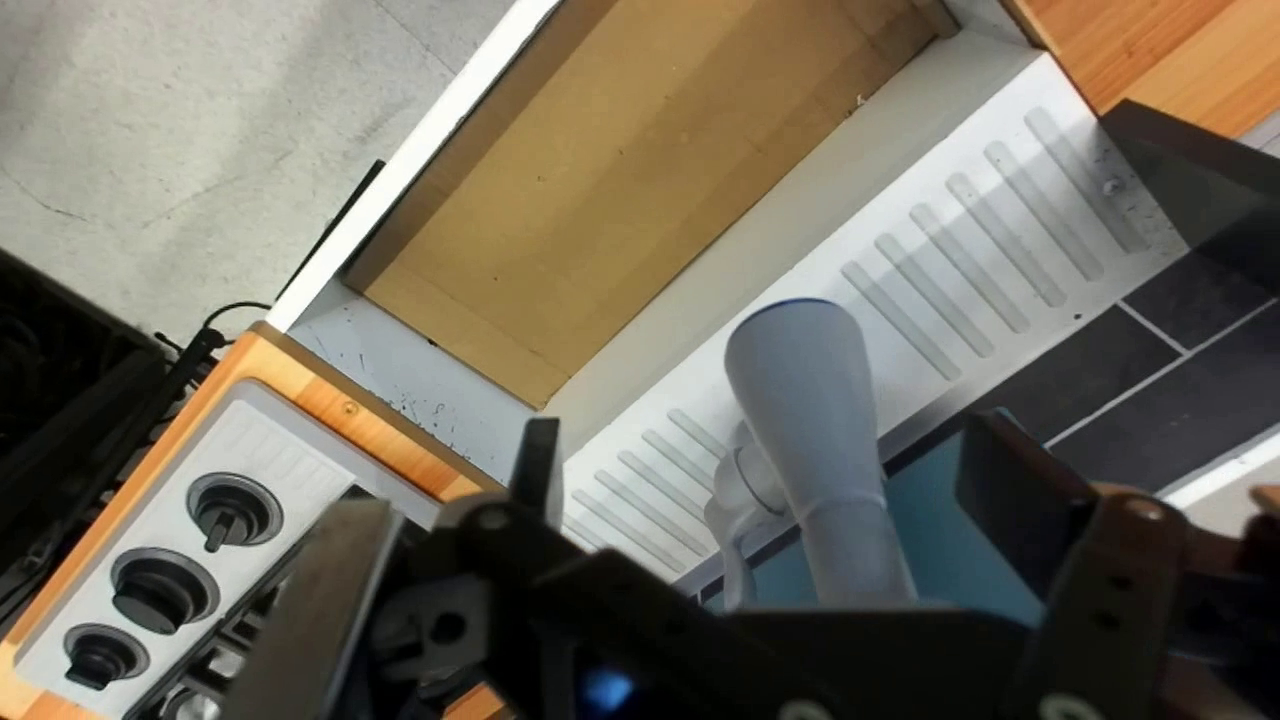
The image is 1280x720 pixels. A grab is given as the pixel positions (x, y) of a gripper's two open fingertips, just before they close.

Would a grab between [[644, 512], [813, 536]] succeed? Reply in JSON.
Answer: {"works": false, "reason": "finger_hits_object"}

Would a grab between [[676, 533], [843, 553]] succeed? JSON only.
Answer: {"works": true}

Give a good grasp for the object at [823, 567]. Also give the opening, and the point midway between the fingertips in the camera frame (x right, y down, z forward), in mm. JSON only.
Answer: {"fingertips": [[710, 591], [907, 515]], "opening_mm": 83, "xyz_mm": [64, 75, 283]}

